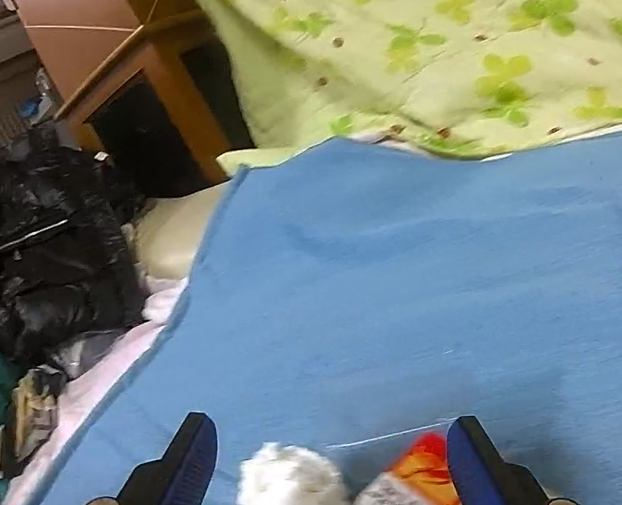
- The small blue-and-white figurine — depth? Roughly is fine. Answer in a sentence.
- I can't tell, because I don't see any small blue-and-white figurine.
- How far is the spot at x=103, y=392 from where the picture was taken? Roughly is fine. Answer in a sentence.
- The distance from the camera to the spot at x=103, y=392 comes out to 507mm.
